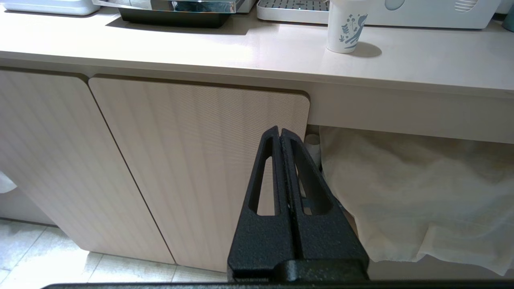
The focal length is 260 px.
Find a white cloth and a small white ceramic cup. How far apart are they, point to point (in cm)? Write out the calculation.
White cloth: pixel (422, 187), depth ≈ 68.8 cm
Small white ceramic cup: pixel (338, 40), depth ≈ 45.1 cm
Gap in the image plane ≈ 41.4 cm
Depth gap = 68.8 − 45.1 = 23.7 cm
Total distance = √(gap in the image plane² + depth gap²) = √(41.4² + 23.7²) = 47.7 cm
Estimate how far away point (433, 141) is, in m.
0.692
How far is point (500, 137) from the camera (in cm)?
44.4
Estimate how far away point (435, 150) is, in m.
0.680
